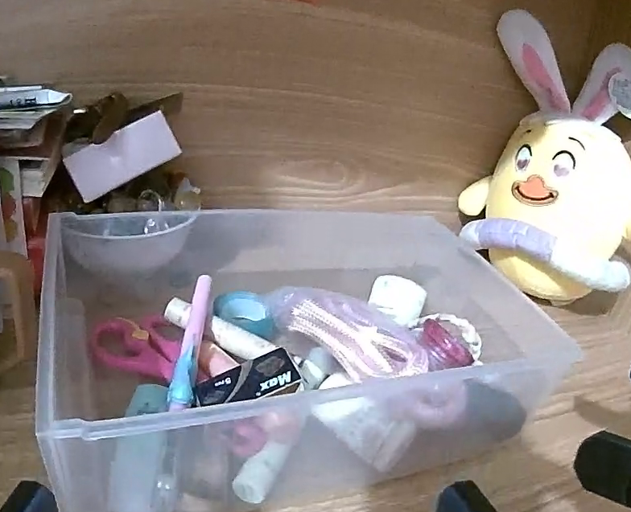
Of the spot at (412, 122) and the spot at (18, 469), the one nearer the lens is the spot at (18, 469).
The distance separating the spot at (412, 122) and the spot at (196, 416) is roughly 38.1 cm.
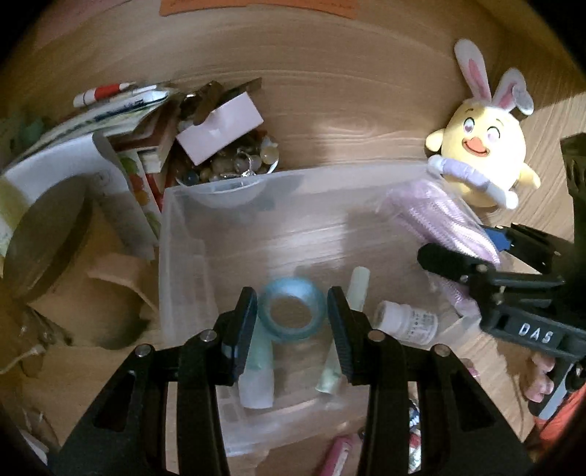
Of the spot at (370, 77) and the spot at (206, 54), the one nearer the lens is the spot at (206, 54).
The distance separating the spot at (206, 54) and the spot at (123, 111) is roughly 12.1 cm.
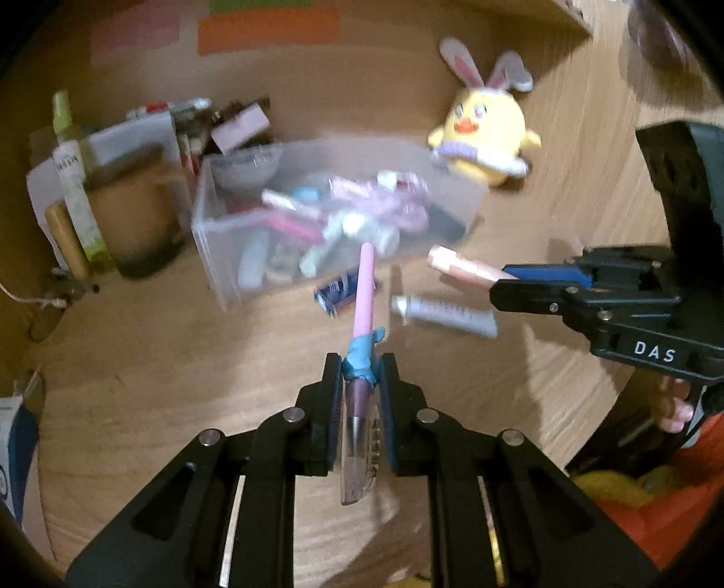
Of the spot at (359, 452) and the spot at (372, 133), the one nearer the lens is the spot at (359, 452).
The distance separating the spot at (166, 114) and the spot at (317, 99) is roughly 24.7 cm.
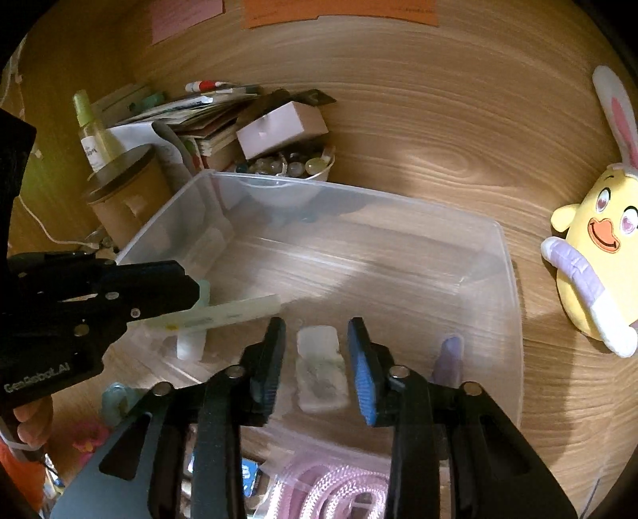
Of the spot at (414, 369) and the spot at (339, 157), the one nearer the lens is the spot at (414, 369).
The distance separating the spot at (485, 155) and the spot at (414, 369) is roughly 23.0 cm.
